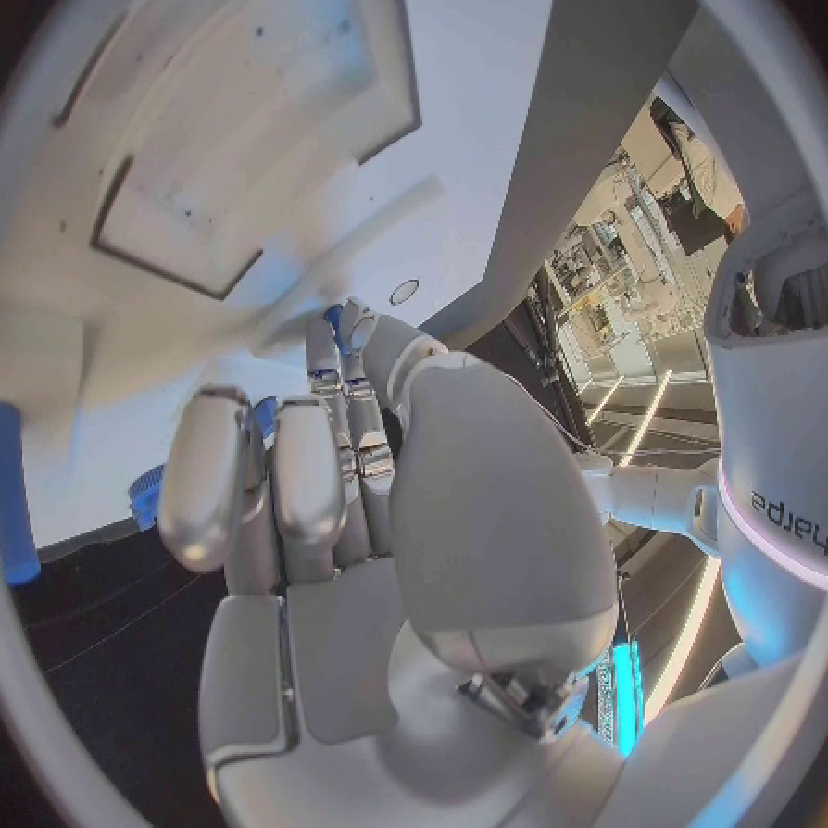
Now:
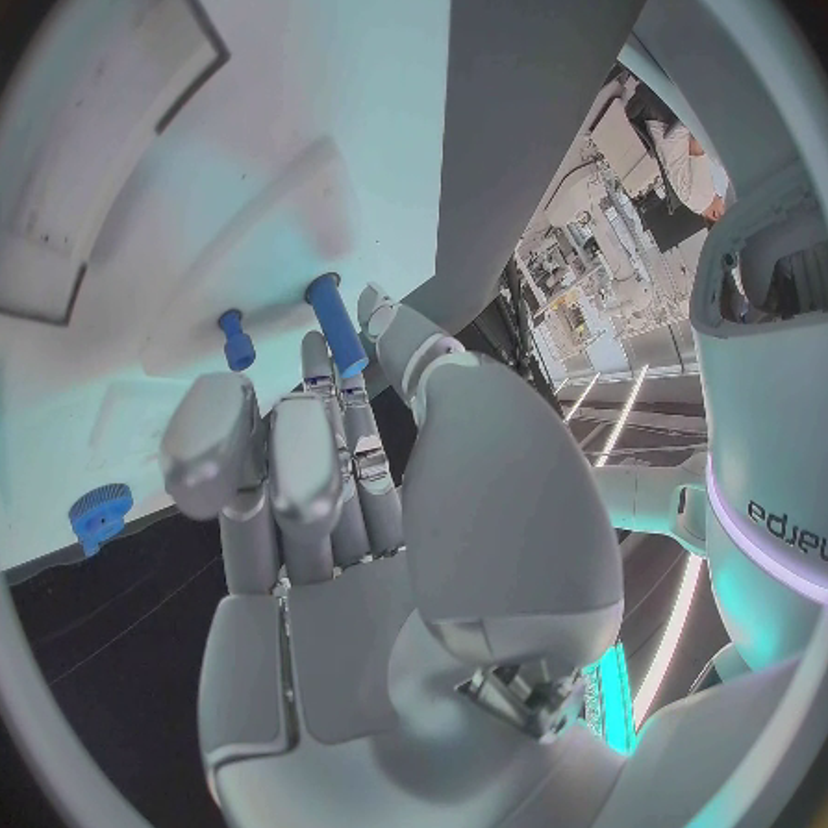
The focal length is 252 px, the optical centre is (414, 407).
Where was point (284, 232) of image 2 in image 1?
[386, 238]
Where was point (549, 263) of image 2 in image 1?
[573, 263]
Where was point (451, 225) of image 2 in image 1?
[503, 235]
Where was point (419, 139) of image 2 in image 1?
[496, 169]
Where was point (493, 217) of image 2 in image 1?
[537, 228]
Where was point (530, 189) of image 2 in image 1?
[570, 203]
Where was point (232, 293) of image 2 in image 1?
[333, 287]
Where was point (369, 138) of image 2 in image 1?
[463, 167]
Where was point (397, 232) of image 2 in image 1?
[464, 242]
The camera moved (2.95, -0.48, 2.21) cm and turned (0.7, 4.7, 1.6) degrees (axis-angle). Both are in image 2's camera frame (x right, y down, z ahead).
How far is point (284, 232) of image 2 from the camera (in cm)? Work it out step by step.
Same point in image 1: (386, 238)
Lens distortion: too large to triangulate
Depth ≈ 8.6 cm
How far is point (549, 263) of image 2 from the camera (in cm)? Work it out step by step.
Same point in image 1: (573, 263)
Lens distortion: too large to triangulate
Depth ≈ 307.6 cm
